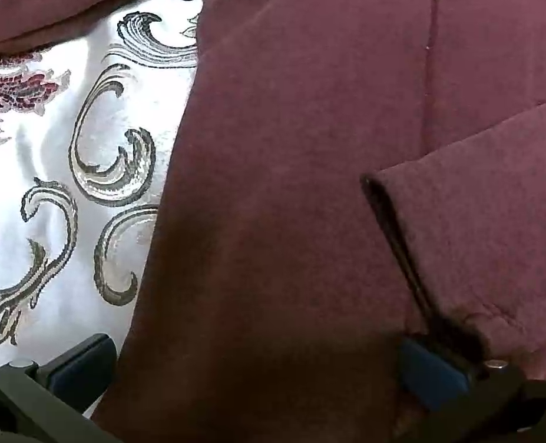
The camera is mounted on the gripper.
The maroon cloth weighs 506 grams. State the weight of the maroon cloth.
506 grams
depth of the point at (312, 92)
I'd say 18.1 centimeters.
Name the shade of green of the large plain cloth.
It's not green; it's maroon.
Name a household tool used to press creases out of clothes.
An iron
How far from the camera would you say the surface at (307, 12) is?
20.1 centimeters from the camera.
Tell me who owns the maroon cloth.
Can't tell from the photo.
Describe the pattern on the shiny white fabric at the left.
It has ornate curling scrolls in dark and silvery tones, with part of a reddish motif.
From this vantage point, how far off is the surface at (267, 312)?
It's 14.5 centimeters away.
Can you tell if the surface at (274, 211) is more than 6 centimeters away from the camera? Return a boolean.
true
